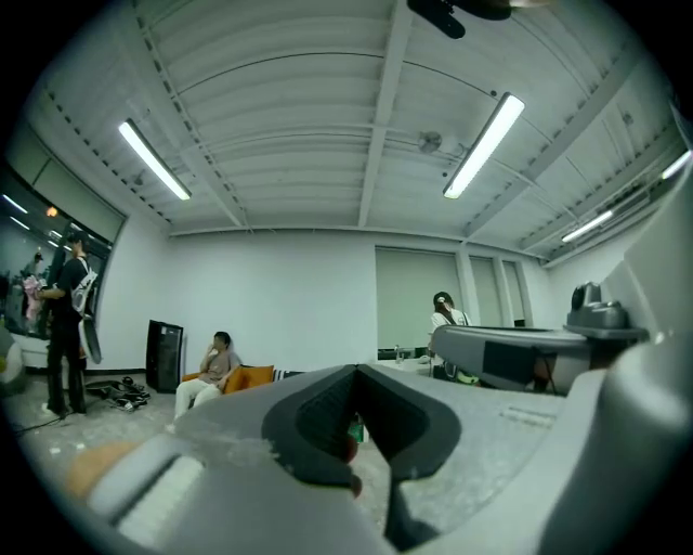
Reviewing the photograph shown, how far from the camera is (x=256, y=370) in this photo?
5.296 ft

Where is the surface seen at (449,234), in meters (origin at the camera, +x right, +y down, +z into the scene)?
(1.536, -0.699, 2.249)

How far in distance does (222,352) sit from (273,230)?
187.8cm

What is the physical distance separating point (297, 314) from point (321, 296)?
38.7 centimetres

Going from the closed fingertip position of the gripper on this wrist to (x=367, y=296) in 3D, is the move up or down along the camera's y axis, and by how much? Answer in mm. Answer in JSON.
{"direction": "down", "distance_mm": 164}

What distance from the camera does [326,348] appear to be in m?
1.905

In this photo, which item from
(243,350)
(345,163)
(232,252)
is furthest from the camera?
(232,252)

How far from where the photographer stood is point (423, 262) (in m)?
2.408

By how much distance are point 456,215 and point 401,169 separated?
1.182 metres

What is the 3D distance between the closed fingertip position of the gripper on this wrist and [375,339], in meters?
2.007

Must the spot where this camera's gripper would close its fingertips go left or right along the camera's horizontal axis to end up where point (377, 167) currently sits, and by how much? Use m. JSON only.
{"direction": "right", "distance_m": 0.243}

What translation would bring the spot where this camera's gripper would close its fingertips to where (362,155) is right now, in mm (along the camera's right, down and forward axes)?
(111, -1290, 1284)

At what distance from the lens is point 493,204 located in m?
1.668

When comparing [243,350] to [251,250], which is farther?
[251,250]

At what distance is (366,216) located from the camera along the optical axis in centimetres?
201.6

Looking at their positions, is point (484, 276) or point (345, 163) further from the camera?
point (484, 276)

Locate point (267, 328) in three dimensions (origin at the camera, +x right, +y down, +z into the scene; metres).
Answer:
(-1.055, 0.631, 1.926)

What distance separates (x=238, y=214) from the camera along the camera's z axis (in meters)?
2.020

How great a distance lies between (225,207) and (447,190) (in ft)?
8.583

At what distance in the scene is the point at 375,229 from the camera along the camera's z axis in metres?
2.210

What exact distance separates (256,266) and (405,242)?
223.9cm

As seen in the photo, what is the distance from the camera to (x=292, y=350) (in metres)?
1.868

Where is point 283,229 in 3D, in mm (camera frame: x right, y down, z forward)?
(-1032, -782, 2356)

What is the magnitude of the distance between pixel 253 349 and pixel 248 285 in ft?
2.851

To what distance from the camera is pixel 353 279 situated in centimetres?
218.8

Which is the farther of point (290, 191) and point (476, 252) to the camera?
point (476, 252)

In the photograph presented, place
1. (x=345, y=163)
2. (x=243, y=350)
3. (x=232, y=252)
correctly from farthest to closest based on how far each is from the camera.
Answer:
1. (x=232, y=252)
2. (x=243, y=350)
3. (x=345, y=163)
